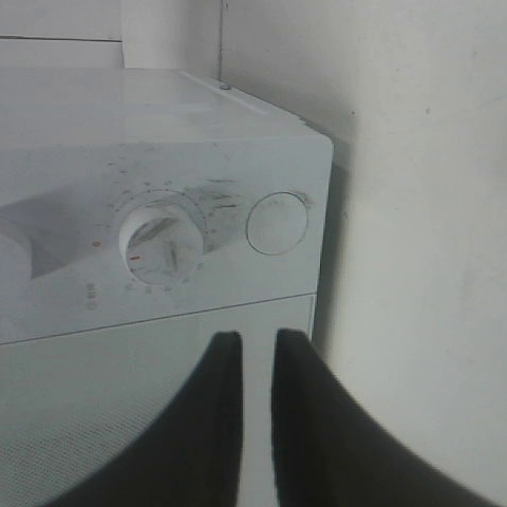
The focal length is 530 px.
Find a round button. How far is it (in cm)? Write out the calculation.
Location: (278, 222)
Opposite edges: (276, 192), (276, 255)
Size in pixels = 255 - 192 = 63 px
True size: about 3.5 cm
Depth = focal length * true size / size in pixels = 530 * 3.5 / 63 = 29.4 cm
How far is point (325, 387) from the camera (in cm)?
9.1
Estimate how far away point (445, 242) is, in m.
0.226
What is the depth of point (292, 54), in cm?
34.8
